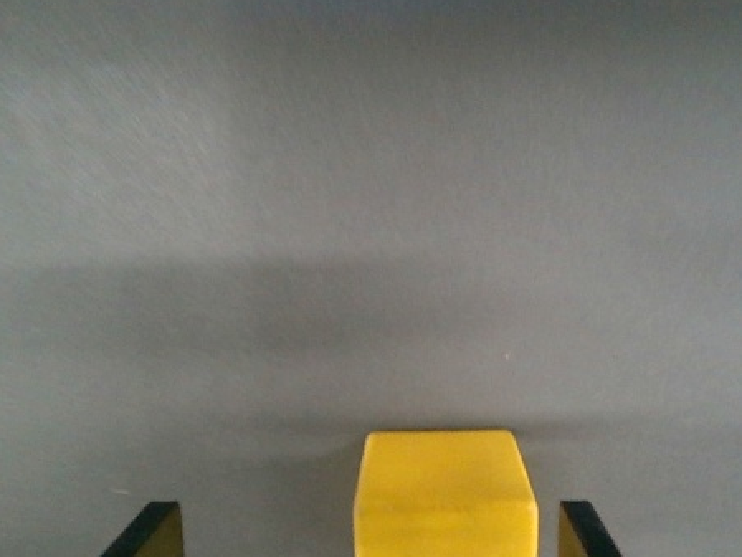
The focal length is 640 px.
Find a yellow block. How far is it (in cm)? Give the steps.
Location: (445, 501)
Edge pixels: (356, 546), (538, 543)
Size in the image = sqrt((538 - 356)^2 + (546 - 543)^2) = 182 px
Physical size: about 4.9 cm
Depth = focal length * physical size / size in the image = 640 * 4.9 / 182 = 17.2 cm
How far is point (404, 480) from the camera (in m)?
0.184
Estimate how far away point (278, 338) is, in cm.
21.2
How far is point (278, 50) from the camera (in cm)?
19.5
